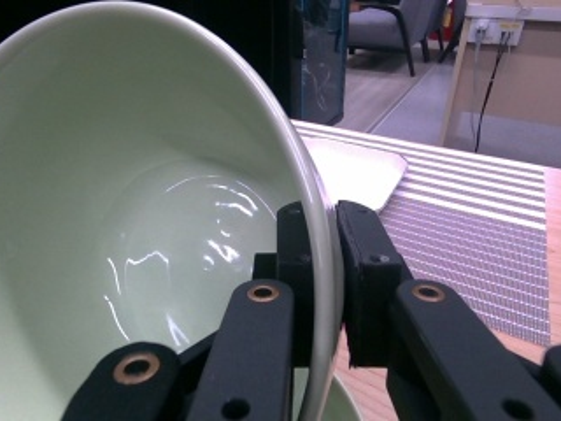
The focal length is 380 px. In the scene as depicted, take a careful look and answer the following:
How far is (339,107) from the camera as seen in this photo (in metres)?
2.209

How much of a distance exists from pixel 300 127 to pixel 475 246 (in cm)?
33.9

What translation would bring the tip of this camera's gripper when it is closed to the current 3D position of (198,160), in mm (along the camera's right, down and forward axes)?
(-48, -30, 55)

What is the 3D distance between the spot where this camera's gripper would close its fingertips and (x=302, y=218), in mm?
18

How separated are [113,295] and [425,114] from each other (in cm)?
252.8

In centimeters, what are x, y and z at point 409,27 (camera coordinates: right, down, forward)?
(107.2, -152.3, 312.0)

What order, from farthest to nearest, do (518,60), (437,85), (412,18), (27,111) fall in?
(412,18) → (437,85) → (518,60) → (27,111)

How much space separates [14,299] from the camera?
0.162 m

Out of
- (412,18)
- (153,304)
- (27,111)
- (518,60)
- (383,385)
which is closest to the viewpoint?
(27,111)

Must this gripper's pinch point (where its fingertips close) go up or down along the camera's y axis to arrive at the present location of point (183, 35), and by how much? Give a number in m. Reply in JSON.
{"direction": "up", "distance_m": 0.053}

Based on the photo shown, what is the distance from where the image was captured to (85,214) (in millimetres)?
173

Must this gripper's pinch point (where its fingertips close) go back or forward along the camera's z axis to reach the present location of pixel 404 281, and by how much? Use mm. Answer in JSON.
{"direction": "back", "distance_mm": 37}

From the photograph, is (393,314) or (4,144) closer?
(393,314)

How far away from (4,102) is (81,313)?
0.091 m

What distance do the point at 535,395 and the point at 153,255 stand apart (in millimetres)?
153

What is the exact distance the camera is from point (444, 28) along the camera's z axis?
3.771m

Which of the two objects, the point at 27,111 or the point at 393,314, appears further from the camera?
the point at 27,111

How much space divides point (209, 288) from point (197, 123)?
6.8cm

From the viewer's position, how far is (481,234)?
36.7 centimetres

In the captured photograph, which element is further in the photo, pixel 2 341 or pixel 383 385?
pixel 383 385

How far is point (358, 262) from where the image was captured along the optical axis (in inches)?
3.04

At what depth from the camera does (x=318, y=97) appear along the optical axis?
1.944 m

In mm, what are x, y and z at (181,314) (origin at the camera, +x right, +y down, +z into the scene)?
(-42, 45, 163)

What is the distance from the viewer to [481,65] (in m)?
1.448

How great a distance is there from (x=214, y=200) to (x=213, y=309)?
4.6 cm

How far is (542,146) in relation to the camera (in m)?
1.960

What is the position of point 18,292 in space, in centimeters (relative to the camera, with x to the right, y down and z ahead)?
(-11.1, 3.5, 16.4)
